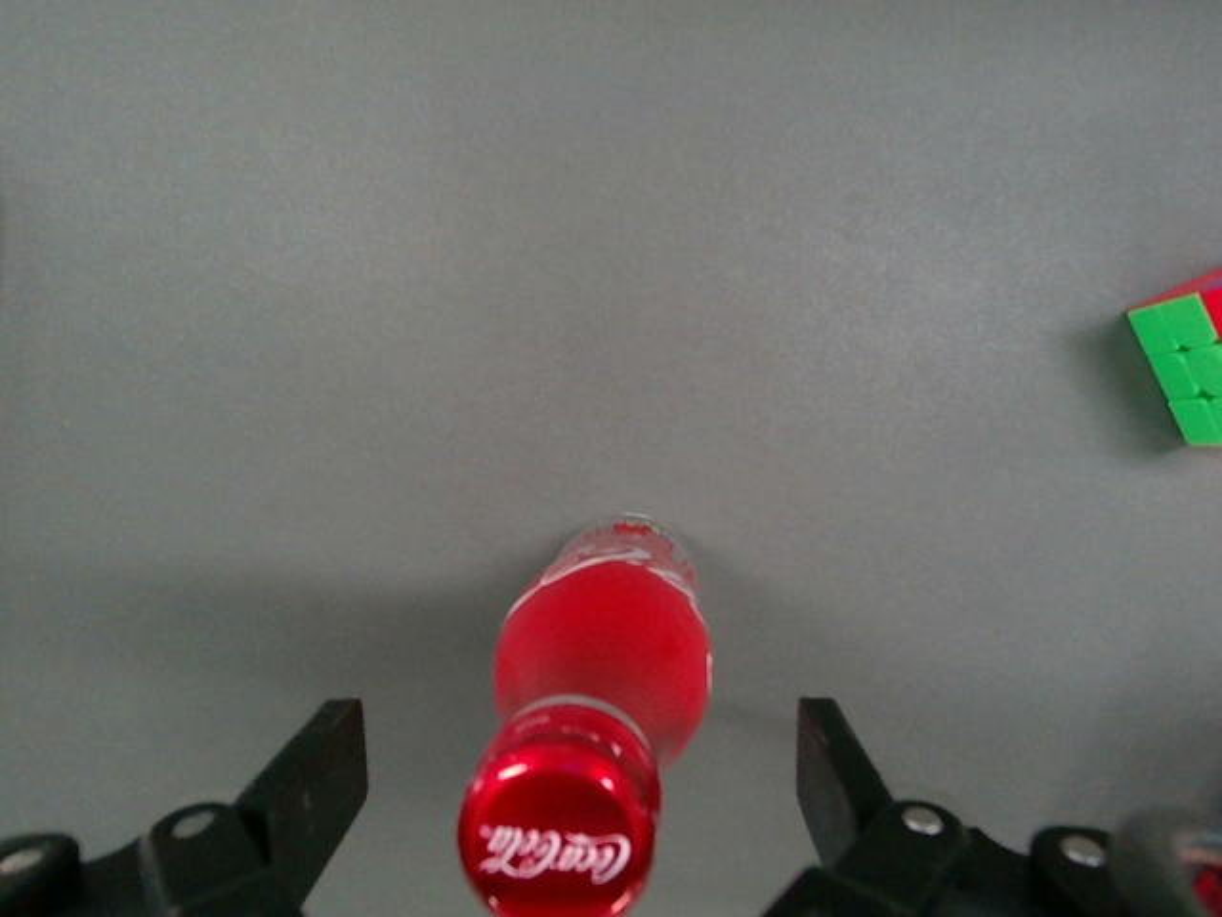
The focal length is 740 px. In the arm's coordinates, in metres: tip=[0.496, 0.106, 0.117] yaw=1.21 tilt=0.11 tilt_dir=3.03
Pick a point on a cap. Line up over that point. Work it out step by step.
Cap: at (562, 835)
Going straight down, the gripper lands at: (574, 711)
Error right in the picture ~ 0.003 m
Error up in the picture ~ 0.002 m
Picture right, in the arm's axes = (cos(yaw), sin(yaw)) = (cos(1.21), sin(1.21)) = (0.353, 0.936)
Picture up, in the arm's axes = (-sin(yaw), cos(yaw)) = (-0.936, 0.353)
Move = error right * picture right + error up * picture up = 0.003 * (0.353, 0.936) + 0.002 * (-0.936, 0.353) = (-0.001, 0.004) m
New position = tip + move = (0.496, 0.106) + (-0.001, 0.004) = (0.495, 0.110) m
Length of the move = sqrt((-0.001)**2 + 0.004**2) = 0.004 m
Lined up before moving (within 0.02 m)? 0.004 < 0.02, so yes
